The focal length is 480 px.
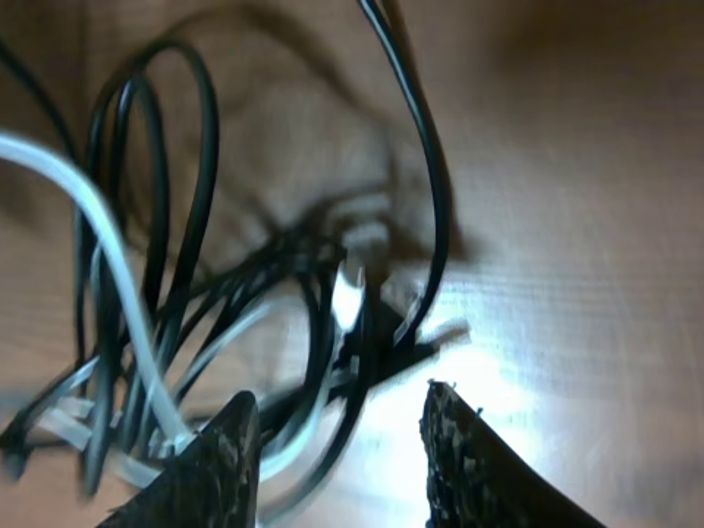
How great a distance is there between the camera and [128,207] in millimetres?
199

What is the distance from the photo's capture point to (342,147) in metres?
0.167

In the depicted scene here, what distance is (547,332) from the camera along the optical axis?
0.169 metres

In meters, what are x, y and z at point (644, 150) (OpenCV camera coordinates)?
(0.086, -0.034, 0.144)

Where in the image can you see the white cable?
(121,263)

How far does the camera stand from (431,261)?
172 mm

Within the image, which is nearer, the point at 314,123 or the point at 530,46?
the point at 530,46

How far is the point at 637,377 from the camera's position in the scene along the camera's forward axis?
16.6 centimetres

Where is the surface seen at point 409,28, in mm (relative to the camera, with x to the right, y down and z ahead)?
(18, -74, 149)

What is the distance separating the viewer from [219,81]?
0.171 meters

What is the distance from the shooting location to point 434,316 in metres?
0.179

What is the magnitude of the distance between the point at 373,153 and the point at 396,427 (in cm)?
11.2

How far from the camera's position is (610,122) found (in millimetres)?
144

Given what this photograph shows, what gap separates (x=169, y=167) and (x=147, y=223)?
0.092 ft

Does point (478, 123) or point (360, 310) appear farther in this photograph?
point (360, 310)

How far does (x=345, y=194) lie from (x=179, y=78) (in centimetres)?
7.6

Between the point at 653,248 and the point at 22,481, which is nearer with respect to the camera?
the point at 653,248

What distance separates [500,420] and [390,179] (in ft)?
0.332
